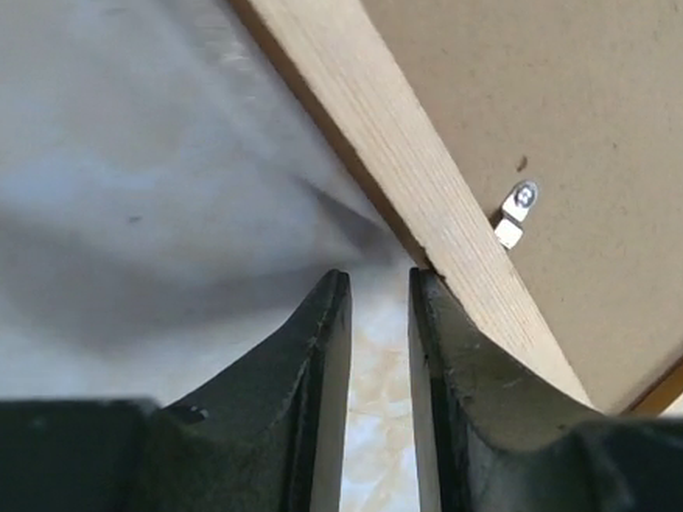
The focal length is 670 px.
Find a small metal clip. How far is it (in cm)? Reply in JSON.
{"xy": [520, 199], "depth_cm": 16.7}
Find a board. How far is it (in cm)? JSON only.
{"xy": [680, 8], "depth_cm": 16.5}
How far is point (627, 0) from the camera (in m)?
0.16
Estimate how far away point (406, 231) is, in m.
0.15
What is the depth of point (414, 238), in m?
0.15
